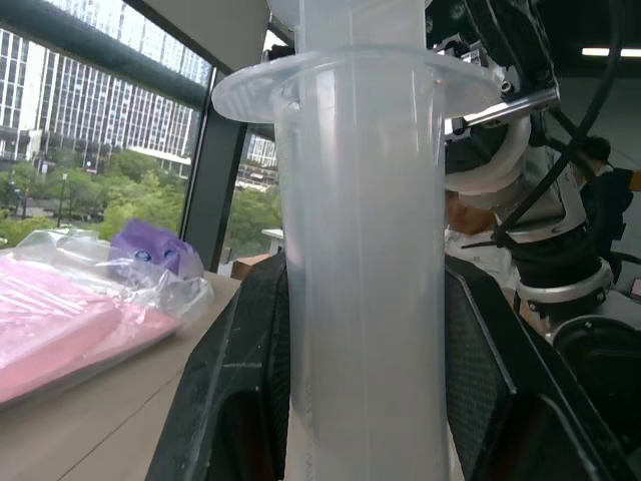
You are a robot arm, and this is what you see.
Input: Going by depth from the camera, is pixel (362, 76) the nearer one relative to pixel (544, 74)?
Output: Yep.
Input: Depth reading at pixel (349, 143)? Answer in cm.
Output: 7.5
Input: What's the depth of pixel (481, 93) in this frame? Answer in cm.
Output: 8.8
